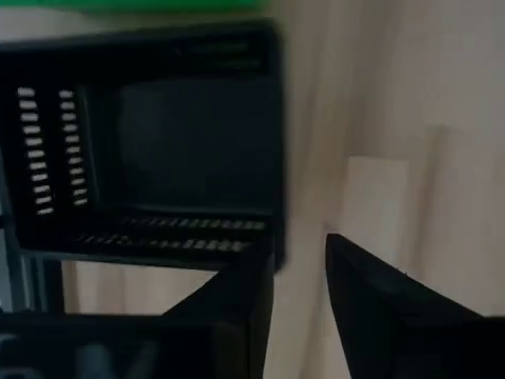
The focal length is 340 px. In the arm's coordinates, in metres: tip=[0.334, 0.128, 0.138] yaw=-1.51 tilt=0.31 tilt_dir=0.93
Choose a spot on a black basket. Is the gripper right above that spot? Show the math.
Black basket: at (136, 147)
Going straight down, the gripper lands at: (336, 192)
Offset right in the picture ≈ -0.148 m
Offset up in the picture ≈ 0.030 m
Picture right, in the arm's axes = (cos(yaw), sin(yaw)) = (cos(-1.51), sin(-1.51)) = (0.061, -0.998)
Picture up, in the arm's axes = (-sin(yaw), cos(yaw)) = (0.998, 0.061)
Move = offset right · picture right + offset up · picture up = -0.148 · (0.061, -0.998) + 0.030 · (0.998, 0.061) = (0.021, 0.150) m
Goal = tip + move = (0.334, 0.128) + (0.021, 0.150) = (0.355, 0.278) m
Distance to move = √(0.021² + 0.150²) = 0.151 m
Lined up (within 0.02 m)? 0.151 ≥ 0.02, so no
